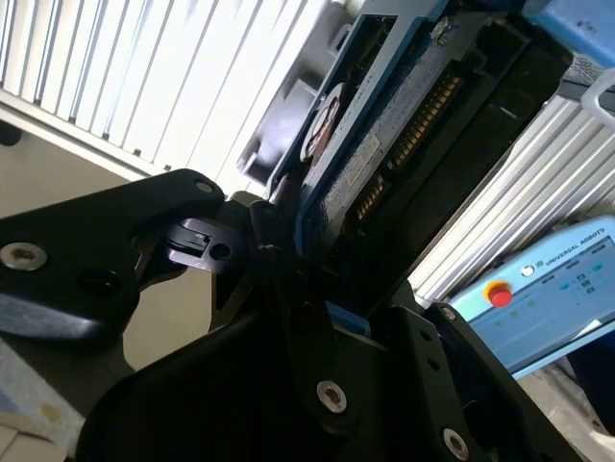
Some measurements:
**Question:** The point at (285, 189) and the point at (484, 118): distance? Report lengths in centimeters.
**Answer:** approx 8.6 centimeters

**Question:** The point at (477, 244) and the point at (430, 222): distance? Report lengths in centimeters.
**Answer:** approx 48.6 centimeters

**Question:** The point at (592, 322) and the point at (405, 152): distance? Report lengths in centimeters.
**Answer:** approx 65.6 centimeters

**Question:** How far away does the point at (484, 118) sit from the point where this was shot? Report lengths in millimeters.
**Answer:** It's roughly 87 millimeters from the lens.

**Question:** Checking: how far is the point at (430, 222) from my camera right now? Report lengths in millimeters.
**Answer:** About 98 millimeters from the camera.

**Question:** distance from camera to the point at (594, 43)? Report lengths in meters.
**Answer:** Looks like 0.074 meters.

